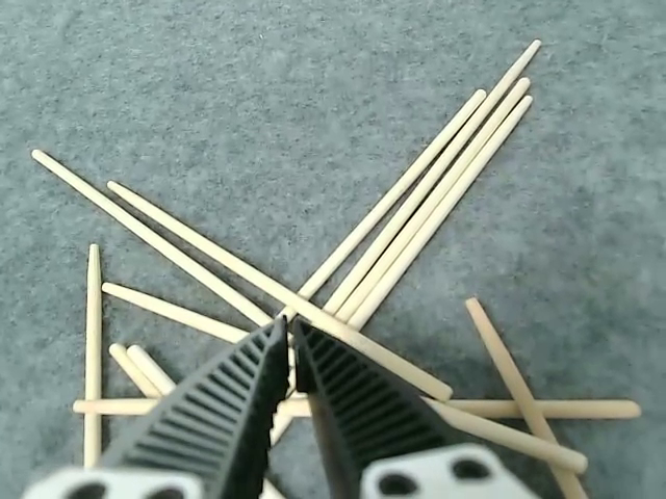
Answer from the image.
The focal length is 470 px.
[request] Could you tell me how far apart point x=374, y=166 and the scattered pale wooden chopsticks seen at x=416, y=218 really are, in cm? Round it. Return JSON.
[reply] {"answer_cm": 3}
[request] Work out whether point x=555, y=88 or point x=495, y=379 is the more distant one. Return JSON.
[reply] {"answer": "point x=555, y=88"}
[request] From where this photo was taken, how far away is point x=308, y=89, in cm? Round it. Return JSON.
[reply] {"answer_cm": 22}
